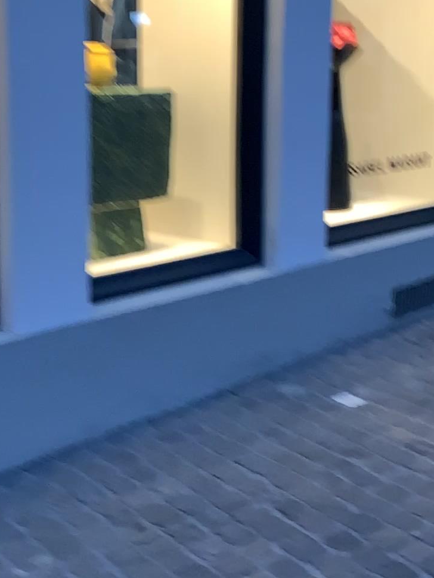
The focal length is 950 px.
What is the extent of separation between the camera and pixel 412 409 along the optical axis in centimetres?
343

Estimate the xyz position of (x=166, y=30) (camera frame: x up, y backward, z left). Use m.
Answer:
(1.10, -3.95, 0.21)

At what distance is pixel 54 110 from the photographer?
108 inches

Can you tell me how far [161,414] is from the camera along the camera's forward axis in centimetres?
329

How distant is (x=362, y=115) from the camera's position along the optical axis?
444 cm

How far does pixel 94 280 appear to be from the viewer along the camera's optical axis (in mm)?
3256

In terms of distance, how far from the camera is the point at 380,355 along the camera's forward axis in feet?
13.0

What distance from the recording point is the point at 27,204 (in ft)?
9.04

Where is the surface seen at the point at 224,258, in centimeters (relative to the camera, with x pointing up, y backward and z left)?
(12, -369, -3)

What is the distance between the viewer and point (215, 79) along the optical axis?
149 inches

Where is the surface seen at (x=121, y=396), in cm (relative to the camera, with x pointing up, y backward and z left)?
(-35, -314, 31)

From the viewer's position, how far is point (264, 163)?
3654 millimetres
